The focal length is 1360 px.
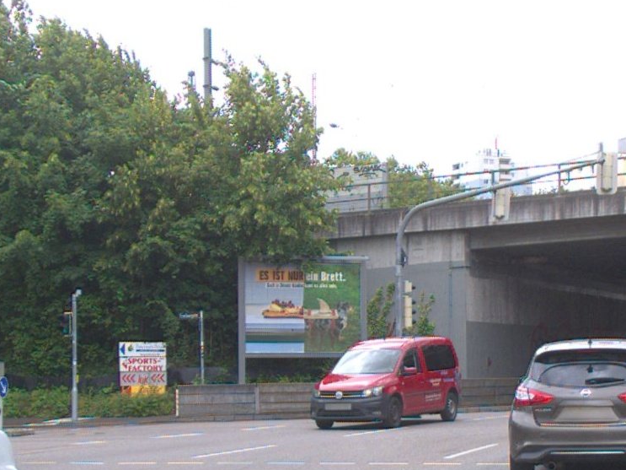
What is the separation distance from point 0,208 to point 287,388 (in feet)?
33.5

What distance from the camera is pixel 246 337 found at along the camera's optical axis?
39.6m

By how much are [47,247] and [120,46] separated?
7709mm

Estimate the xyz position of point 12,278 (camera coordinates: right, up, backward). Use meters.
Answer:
(-8.99, -1.29, -41.44)

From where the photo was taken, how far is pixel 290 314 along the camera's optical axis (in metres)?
40.0

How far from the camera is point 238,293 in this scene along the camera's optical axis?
40908 millimetres

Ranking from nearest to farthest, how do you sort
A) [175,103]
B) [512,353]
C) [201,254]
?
[201,254], [175,103], [512,353]

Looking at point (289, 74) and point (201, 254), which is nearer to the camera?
point (201, 254)

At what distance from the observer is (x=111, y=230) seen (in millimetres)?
41520

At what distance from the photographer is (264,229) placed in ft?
128

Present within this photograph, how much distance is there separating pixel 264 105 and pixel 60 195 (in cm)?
692

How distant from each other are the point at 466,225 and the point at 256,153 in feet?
28.7

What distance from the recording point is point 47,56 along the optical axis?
4379 centimetres

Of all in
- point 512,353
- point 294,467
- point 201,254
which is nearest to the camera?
point 294,467

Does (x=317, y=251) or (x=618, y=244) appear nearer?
(x=317, y=251)

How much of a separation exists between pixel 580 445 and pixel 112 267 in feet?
90.9

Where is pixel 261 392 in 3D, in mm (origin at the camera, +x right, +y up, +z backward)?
(-1373, -4045, -36607)

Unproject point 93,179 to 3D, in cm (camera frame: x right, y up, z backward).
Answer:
(-661, 158, -4167)

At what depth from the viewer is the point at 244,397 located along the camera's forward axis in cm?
3654

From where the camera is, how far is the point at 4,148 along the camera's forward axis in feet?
138

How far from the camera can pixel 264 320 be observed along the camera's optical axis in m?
39.8

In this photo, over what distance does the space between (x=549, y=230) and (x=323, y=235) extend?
7.96 m

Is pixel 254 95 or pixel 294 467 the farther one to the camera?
pixel 254 95
